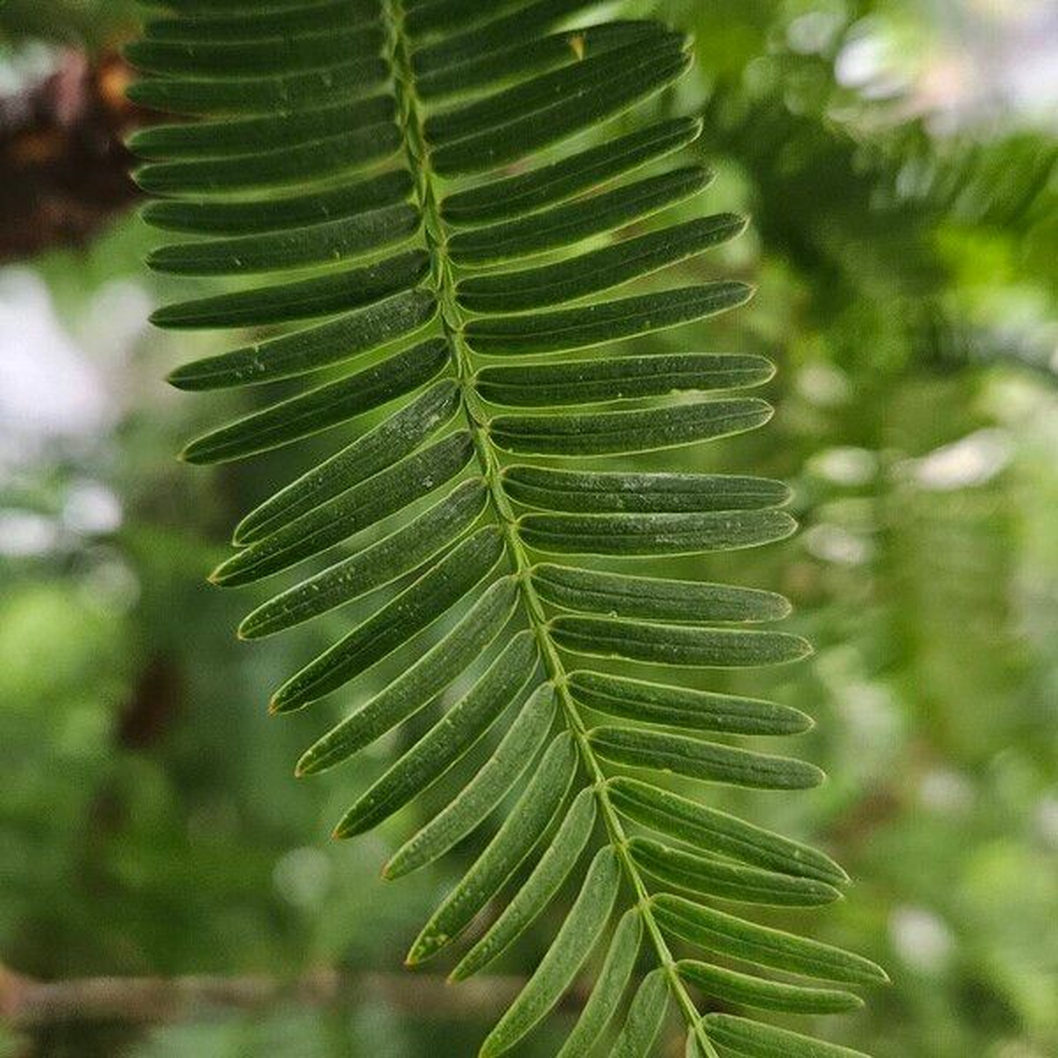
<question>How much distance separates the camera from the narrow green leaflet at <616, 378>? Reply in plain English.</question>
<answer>Around 11.9 cm.</answer>
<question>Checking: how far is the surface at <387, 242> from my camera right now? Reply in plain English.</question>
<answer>12.0 cm from the camera.</answer>
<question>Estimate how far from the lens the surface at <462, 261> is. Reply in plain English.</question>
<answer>I'd say 12.1 cm.</answer>
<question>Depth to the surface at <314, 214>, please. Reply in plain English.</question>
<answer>11.9 cm from the camera.</answer>
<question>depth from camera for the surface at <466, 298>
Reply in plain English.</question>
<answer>Looks like 12.1 cm.</answer>
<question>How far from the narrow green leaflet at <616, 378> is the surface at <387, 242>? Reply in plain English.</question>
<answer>Approximately 1.8 cm.</answer>
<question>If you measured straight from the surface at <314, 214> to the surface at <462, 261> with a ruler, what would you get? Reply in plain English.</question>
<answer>That's roughly 1.1 cm.</answer>
